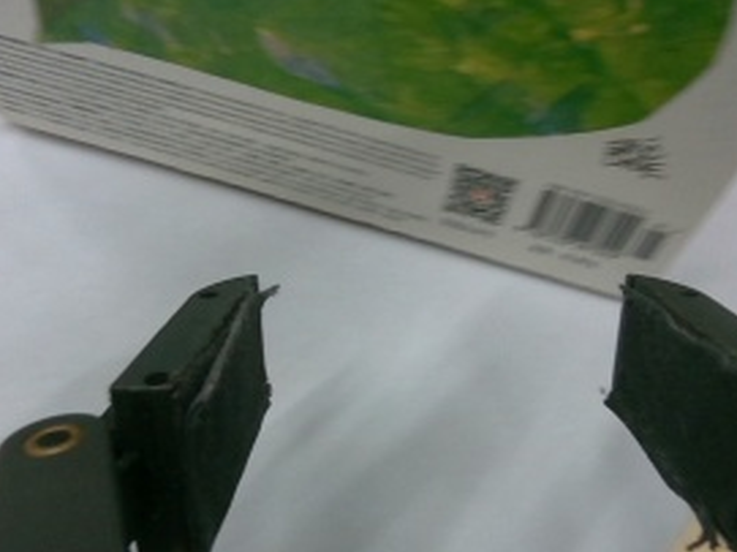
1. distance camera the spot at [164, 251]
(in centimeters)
15.0 cm
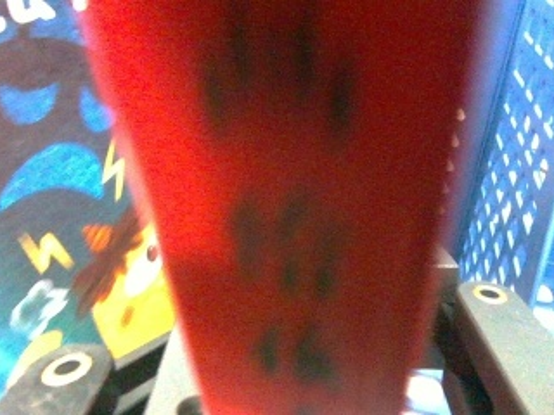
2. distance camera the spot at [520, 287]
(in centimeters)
14.7 cm
